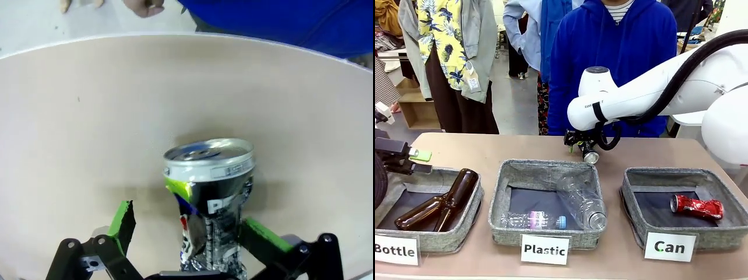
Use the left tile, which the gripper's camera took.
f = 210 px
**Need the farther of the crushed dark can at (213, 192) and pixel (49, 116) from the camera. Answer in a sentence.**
Of the crushed dark can at (213, 192) and pixel (49, 116), the one farther from the camera is pixel (49, 116).

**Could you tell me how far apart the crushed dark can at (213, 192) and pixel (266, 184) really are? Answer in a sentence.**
distance from the crushed dark can at (213, 192) to pixel (266, 184) is roughly 8.0 centimetres

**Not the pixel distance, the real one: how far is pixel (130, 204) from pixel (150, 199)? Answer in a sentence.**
A string stretched from pixel (130, 204) to pixel (150, 199) would measure 3.5 centimetres.

